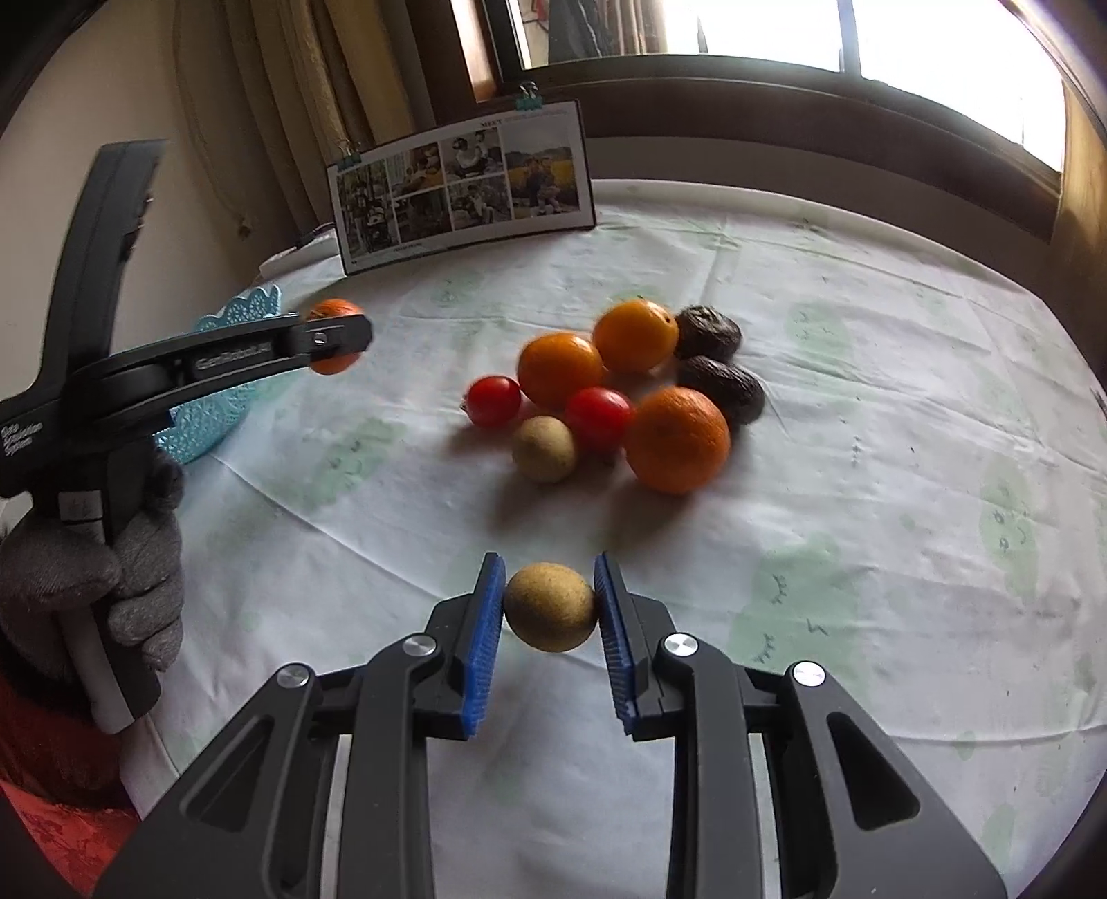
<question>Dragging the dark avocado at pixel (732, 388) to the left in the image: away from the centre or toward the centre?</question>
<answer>toward the centre</answer>
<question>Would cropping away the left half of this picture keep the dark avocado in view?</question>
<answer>yes</answer>
